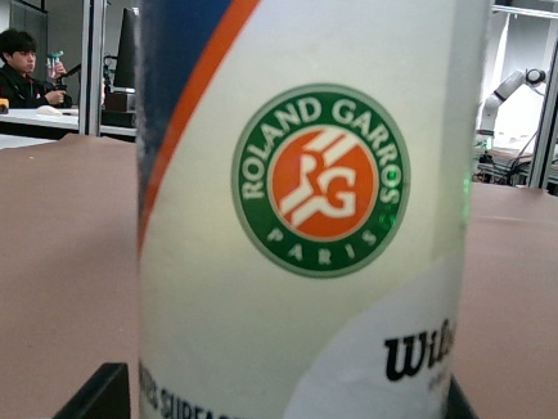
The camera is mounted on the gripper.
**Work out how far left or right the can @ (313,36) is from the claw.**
Best guess: 0.011 m right.

